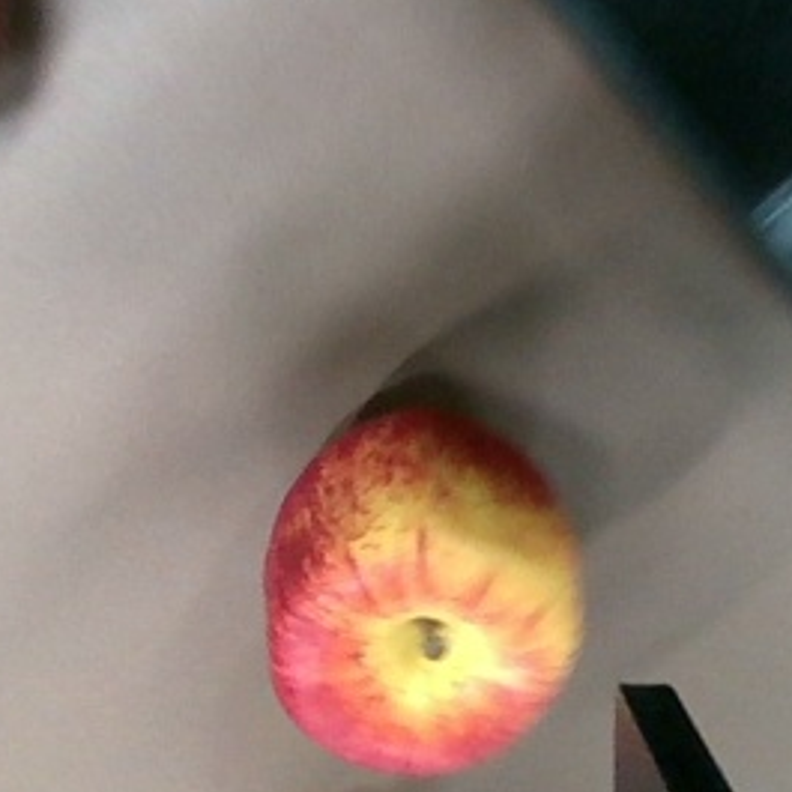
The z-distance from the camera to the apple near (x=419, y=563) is 0.229 metres.
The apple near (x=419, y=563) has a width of 0.065 metres.
